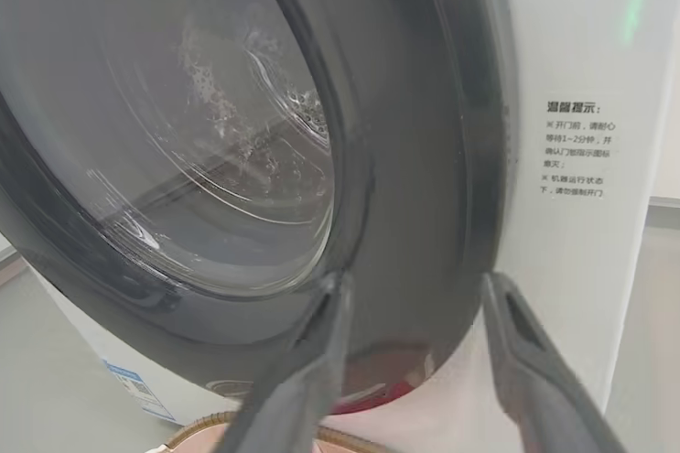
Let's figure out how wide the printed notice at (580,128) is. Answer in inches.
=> 1.3 inches
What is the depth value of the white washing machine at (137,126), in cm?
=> 35.5 centimeters
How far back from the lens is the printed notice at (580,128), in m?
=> 0.192 meters
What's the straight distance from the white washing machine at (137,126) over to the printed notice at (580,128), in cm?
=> 33.3 centimeters
